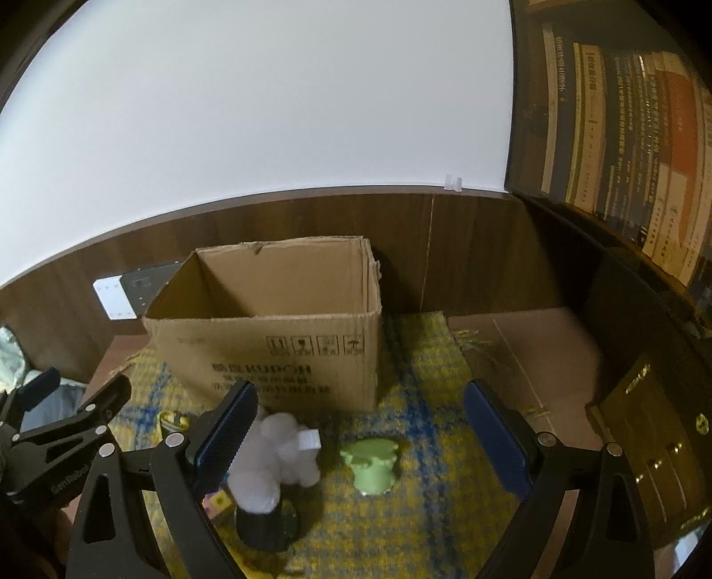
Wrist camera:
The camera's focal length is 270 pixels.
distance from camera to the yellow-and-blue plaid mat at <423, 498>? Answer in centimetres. Roughly 21.6 cm.
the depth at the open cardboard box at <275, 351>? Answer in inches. I'd estimate 9.0 in.
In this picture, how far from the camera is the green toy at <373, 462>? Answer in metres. Somewhere near 0.222 m.
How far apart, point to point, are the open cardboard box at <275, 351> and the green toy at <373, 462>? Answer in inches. I get 5.3 in.
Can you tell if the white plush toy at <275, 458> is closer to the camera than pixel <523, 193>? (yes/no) Yes
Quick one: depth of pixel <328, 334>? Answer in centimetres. I'd estimate 21.7 cm.
